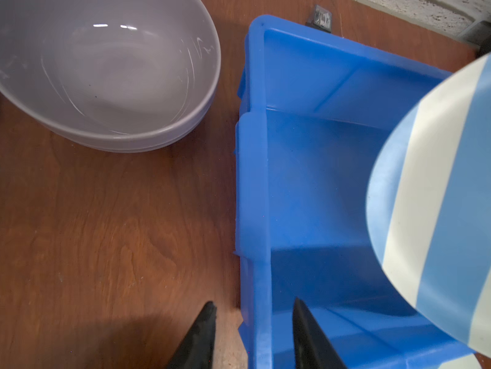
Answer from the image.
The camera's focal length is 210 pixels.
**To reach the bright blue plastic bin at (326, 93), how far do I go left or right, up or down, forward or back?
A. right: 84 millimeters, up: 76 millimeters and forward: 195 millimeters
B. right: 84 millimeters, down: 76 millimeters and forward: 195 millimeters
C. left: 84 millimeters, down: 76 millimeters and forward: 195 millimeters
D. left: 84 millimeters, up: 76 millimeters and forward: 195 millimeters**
A

